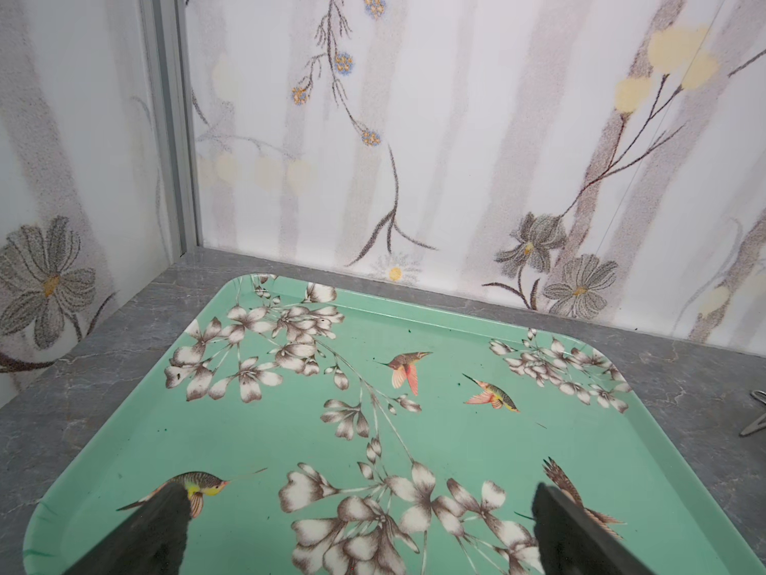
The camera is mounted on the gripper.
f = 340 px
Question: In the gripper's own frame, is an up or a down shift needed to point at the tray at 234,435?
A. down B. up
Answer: A

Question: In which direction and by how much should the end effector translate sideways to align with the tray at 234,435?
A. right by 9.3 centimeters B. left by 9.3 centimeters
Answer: B

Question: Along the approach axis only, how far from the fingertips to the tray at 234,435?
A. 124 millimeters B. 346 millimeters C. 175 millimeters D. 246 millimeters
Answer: A

